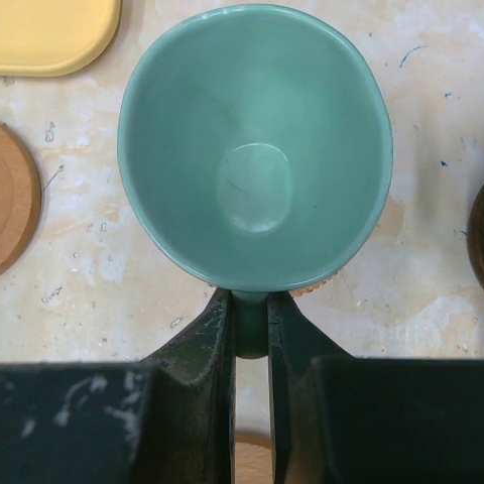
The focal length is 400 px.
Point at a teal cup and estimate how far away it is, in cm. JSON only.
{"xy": [255, 130], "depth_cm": 16.9}
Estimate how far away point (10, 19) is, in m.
0.207
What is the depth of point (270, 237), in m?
0.171
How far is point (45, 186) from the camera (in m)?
0.196
